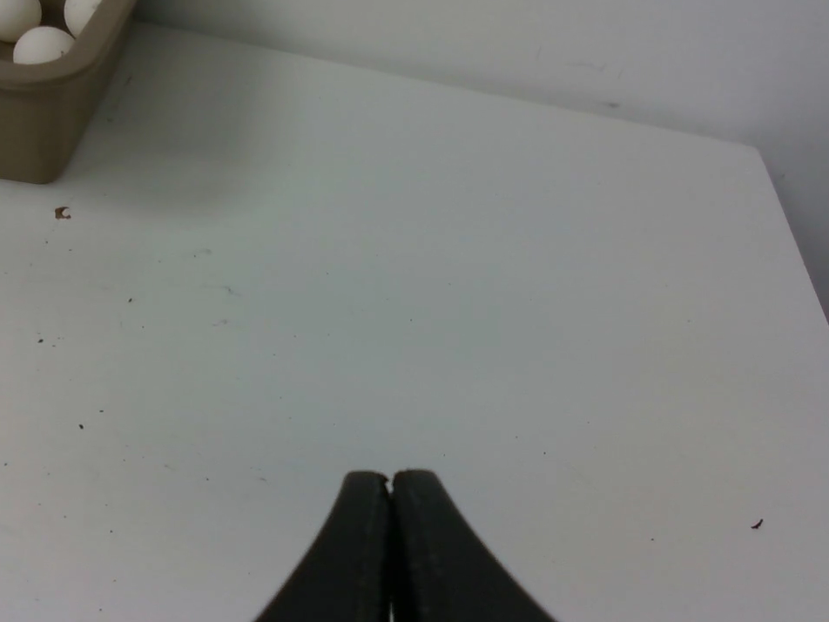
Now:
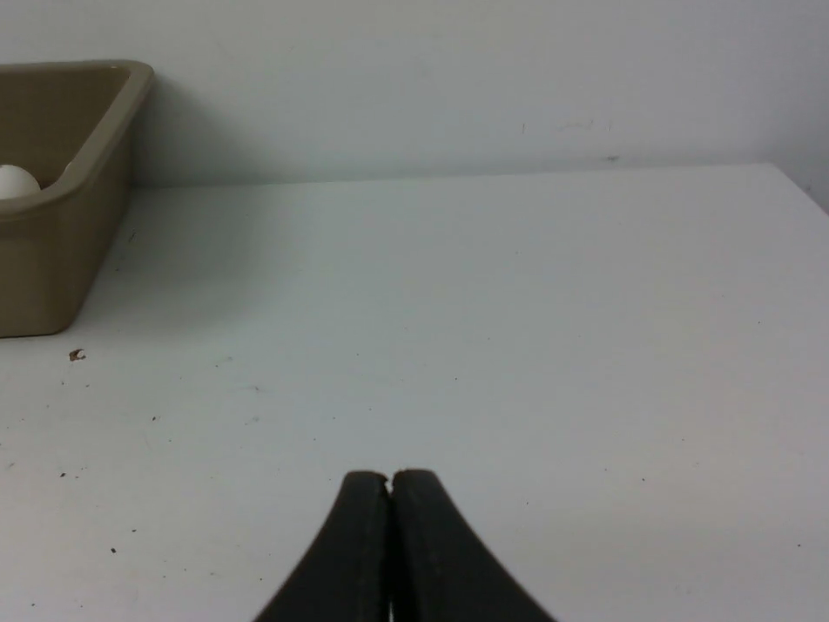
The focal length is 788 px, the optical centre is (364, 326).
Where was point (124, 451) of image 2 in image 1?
[98, 329]
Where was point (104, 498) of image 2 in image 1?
[76, 374]
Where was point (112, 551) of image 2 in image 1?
[80, 426]
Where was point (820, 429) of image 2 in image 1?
[700, 437]
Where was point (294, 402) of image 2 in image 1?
[260, 312]
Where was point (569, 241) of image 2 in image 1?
[546, 192]
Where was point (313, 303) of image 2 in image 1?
[295, 206]
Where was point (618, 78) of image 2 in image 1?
[641, 30]
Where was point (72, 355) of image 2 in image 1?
[58, 212]
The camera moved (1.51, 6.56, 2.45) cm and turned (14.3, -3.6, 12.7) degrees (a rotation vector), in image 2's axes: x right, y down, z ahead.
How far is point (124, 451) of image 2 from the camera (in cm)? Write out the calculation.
Match in image 1: (98, 329)
Lens distortion: small
Corrected for the turn = (98, 329) rotated by (-14.3, 3.6, -12.7) degrees = (171, 582)
Shift in y = 582 - 451 = 131 px
Pixels from centre = 582 - 326 = 256 px
Depth = (focal length * move down - pixels from centre * move ahead) / shift = (788 * 6.56 - 256 * 2.45) / 131 = (5169.28 - 627.2) / 131 = 4542.08 / 131 = 34.7 cm
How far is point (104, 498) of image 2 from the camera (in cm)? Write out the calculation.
Match in image 1: (76, 374)
Lens distortion: small
Corrected for the turn = (76, 374) rotated by (-14.3, 3.6, -12.7) degrees = (156, 635)
Shift in y = 635 - 498 = 137 px
Pixels from centre = 635 - 326 = 309 px
Depth = (focal length * move down - pixels from centre * move ahead) / shift = (788 * 6.56 - 309 * 2.45) / 137 = (5169.28 - 757.05) / 137 = 4412.23 / 137 = 32.2 cm
